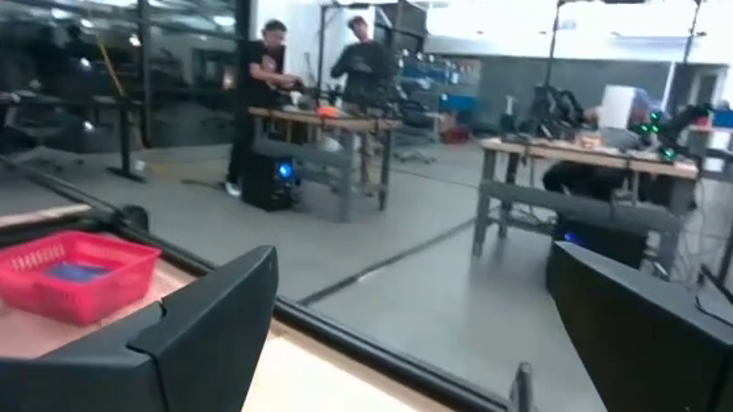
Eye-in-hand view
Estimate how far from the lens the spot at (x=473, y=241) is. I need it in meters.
About 3.33 metres.
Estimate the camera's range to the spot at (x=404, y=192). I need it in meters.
About 4.67 metres.
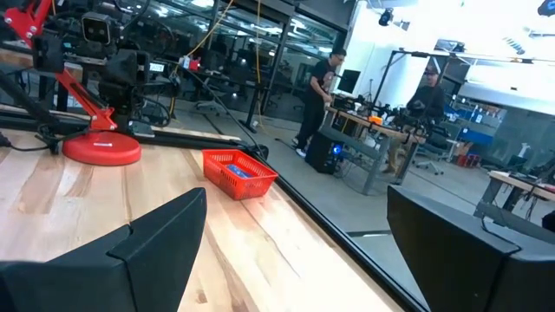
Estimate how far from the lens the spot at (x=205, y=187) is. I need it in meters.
About 0.60 metres.
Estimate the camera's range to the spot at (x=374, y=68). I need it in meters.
About 5.05 metres.
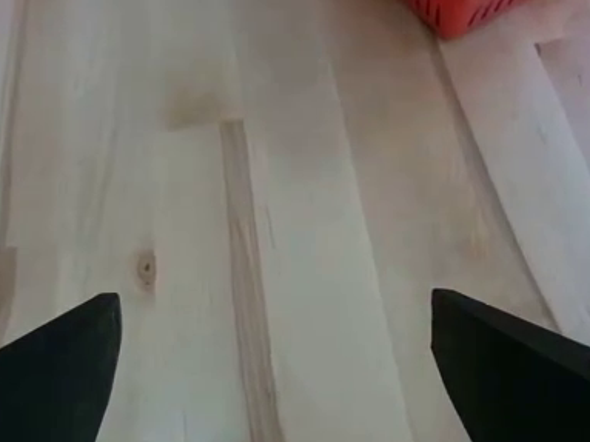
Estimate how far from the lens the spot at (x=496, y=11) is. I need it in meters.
About 0.24 metres.
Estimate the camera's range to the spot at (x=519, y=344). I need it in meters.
About 0.08 metres.
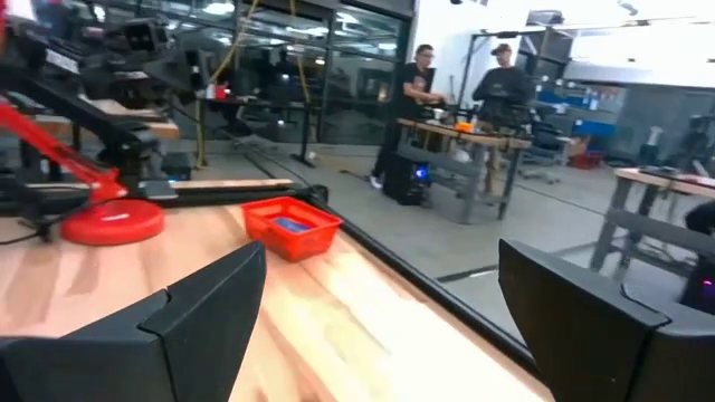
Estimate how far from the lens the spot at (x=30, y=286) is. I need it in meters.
About 0.43 metres.
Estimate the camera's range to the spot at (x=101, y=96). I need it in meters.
About 0.53 metres.
